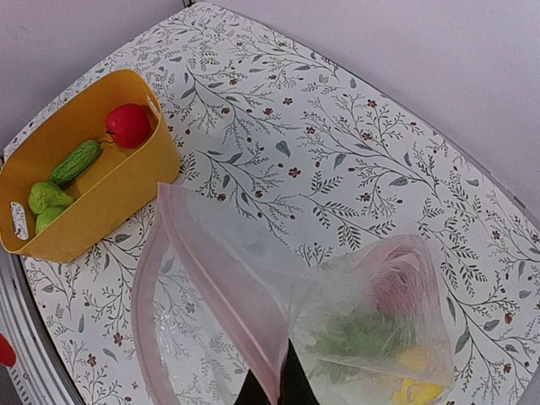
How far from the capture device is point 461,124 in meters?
0.395

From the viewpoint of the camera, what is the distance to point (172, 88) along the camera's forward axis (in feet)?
1.701

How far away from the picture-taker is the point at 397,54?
0.402 meters

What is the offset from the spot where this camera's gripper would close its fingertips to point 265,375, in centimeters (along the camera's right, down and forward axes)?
(-0.3, -0.4, -2.5)

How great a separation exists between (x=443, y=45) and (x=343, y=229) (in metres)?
0.309

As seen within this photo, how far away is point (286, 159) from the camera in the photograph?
424 mm

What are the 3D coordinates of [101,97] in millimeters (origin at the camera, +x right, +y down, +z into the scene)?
(-289, -176, 411)

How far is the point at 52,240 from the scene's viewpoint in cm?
30.7

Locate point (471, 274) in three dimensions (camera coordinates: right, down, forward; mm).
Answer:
(279, 103, 325)

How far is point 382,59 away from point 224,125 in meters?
0.300

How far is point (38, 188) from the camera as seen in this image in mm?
370

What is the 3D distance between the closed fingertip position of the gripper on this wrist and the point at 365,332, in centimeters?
24.3

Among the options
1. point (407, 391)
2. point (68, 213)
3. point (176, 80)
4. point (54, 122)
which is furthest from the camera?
point (176, 80)

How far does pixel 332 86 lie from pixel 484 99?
26.4cm

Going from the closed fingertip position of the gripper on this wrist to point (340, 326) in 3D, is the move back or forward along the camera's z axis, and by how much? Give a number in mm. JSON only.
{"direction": "forward", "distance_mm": 201}

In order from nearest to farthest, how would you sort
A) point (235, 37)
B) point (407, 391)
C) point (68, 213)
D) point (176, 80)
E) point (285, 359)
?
1. point (285, 359)
2. point (407, 391)
3. point (68, 213)
4. point (176, 80)
5. point (235, 37)

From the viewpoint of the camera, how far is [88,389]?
11.75 inches

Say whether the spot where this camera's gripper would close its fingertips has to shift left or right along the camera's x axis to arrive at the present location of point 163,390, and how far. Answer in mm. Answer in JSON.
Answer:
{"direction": "left", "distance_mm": 140}

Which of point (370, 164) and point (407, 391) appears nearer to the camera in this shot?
point (407, 391)

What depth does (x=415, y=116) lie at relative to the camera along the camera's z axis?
0.461 metres

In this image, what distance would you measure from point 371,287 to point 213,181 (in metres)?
0.263

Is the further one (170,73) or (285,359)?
(170,73)

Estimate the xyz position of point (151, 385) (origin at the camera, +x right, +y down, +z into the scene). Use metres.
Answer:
(-0.157, 0.242, 0.302)

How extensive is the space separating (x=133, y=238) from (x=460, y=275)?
0.471 metres

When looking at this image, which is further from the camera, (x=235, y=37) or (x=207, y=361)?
(x=235, y=37)

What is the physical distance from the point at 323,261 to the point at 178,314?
196mm

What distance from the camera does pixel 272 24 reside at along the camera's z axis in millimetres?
573
